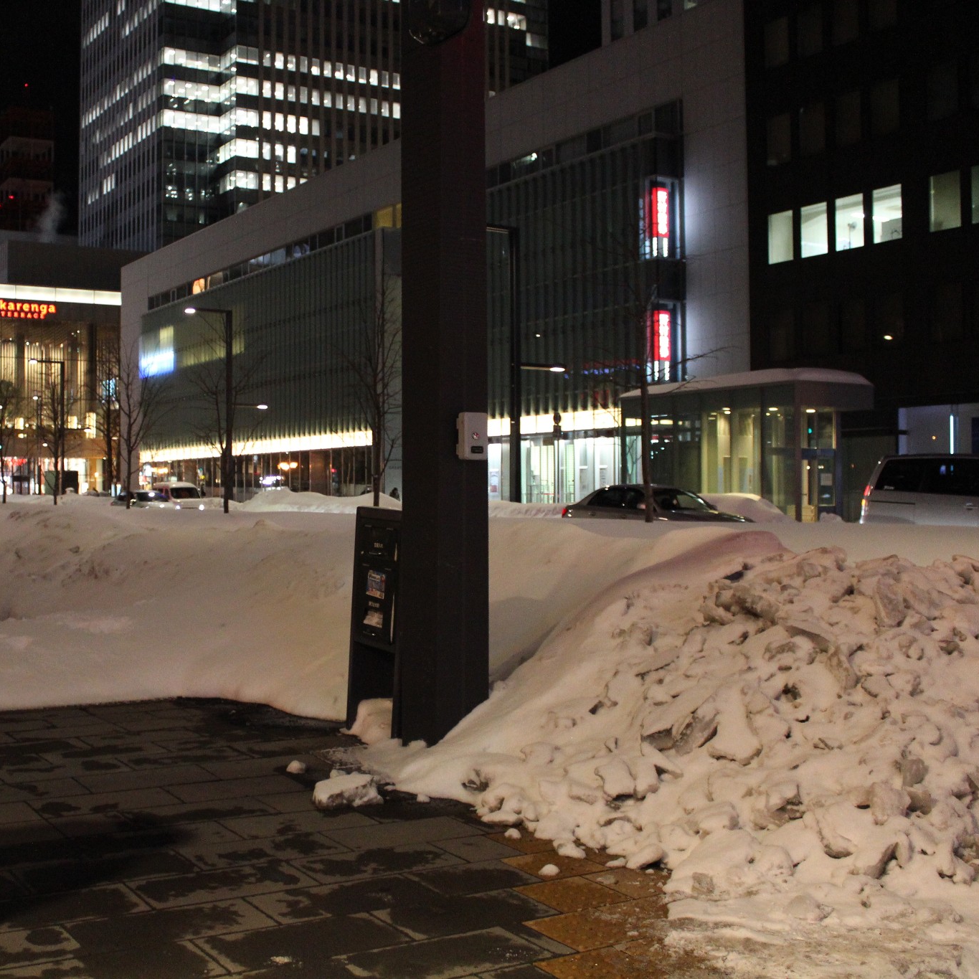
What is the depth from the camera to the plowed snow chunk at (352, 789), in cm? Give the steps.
Opposite edges: (312, 795), (377, 788)
True size across the line of sight ≈ 37.2 cm
Size in pixels = √((377 - 312)² + (795 - 788)²) = 65 px
Focal length ≈ 1200 px
Distance = focal length × true size / size in pixels = 1200 × 37.2 / 65 = 686.8 cm
